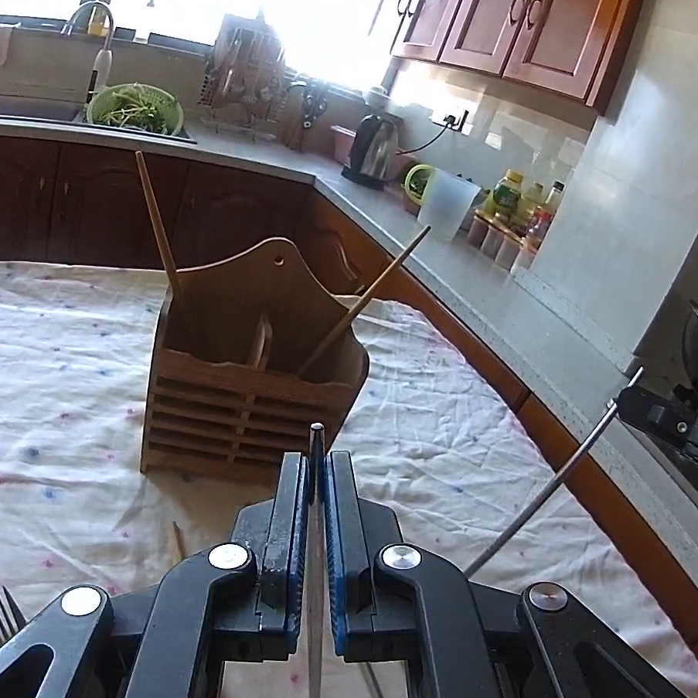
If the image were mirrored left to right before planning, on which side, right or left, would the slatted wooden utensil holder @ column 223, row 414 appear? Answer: right
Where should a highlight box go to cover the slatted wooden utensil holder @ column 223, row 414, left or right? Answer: left
